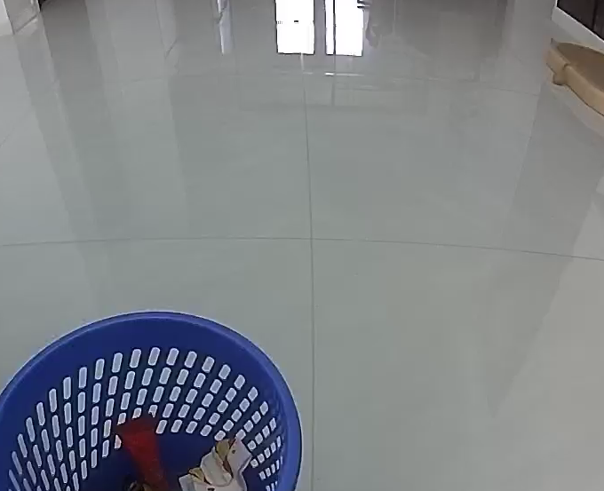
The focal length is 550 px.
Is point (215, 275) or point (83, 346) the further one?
point (215, 275)

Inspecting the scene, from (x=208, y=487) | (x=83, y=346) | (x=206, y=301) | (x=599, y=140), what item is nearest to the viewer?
(x=83, y=346)

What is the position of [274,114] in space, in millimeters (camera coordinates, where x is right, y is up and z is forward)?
(-63, 336, 1365)

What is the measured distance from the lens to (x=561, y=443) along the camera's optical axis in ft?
2.13

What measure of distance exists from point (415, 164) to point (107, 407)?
0.88 metres

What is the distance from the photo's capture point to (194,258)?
912mm

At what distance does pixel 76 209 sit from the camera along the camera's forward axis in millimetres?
1035

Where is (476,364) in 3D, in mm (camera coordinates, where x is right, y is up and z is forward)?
(255, -160, 749)

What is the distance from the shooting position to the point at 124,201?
3.458 feet

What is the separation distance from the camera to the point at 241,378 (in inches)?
17.83

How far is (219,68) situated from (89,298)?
1023mm

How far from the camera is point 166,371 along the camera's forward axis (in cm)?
48.8

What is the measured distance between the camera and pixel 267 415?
0.43 m

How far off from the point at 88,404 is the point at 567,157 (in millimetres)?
1255

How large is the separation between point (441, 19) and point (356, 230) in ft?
5.40

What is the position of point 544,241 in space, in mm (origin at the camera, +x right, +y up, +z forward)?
(469, 29, 990)

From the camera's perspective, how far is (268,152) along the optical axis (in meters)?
1.20

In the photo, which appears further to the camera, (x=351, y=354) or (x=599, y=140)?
(x=599, y=140)

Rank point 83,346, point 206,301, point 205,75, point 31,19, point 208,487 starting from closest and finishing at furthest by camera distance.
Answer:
point 83,346
point 208,487
point 206,301
point 205,75
point 31,19

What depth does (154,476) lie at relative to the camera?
1.736 ft

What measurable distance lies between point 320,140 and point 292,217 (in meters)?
0.31

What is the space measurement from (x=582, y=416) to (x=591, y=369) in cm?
9.7

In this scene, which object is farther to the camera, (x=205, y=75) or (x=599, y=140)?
(x=205, y=75)
